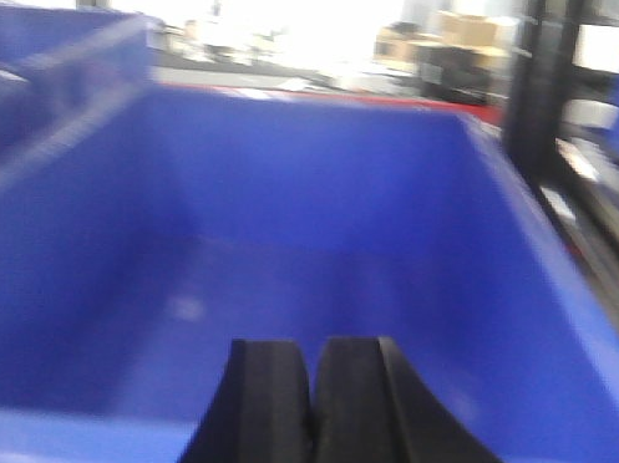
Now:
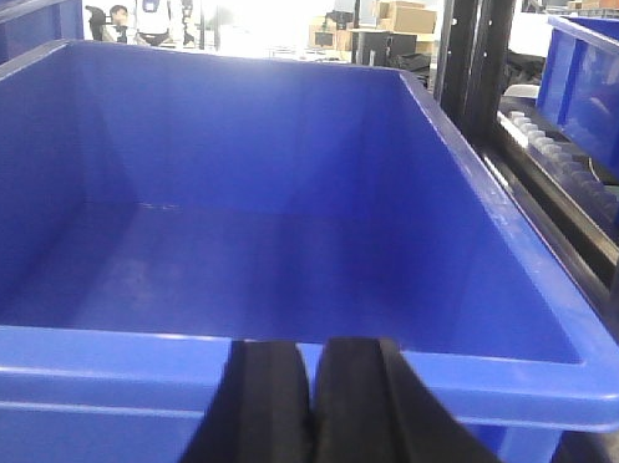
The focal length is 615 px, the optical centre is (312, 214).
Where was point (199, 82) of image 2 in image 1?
[262, 124]
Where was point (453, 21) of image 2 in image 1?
[520, 51]
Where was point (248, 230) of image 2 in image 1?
[306, 269]
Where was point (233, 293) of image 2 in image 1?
[290, 337]
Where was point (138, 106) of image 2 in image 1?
[204, 146]
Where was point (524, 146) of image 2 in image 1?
[593, 177]
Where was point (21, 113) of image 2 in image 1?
[96, 160]
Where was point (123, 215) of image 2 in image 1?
[187, 251]
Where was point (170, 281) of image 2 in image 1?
[229, 323]
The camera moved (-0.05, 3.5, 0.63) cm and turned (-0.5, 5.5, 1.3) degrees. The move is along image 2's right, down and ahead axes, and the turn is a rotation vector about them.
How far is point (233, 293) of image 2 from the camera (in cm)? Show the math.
Same point in image 1: (290, 337)
Lens distortion: small
Without the rotation = (290, 337) rotated by (0.5, -5.5, -1.3) degrees = (233, 334)
Parallax in y = 334 - 293 = 41 px
Pixels from centre = 334 - 214 = 120 px
Depth = (focal length * move down - pixels from centre * move ahead) / parallax = (615 * 3.5 - 120 * 0.63) / 41 = (2152.5 - 75.6) / 41 = 2076.9 / 41 = 50.7 cm
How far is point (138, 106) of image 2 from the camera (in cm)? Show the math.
Same point in image 1: (204, 146)
Lens distortion: small
Without the rotation = (204, 146) rotated by (0.5, -5.5, -1.3) degrees = (140, 142)
Parallax in y = 142 - 106 = 36 px
Pixels from centre = 142 - 214 = -72 px
Depth = (focal length * move down - pixels from centre * move ahead) / parallax = (615 * 3.5 - (-72) * 0.63) / 36 = (2152.5 - (-45.36)) / 36 = 2197.86 / 36 = 61.1 cm
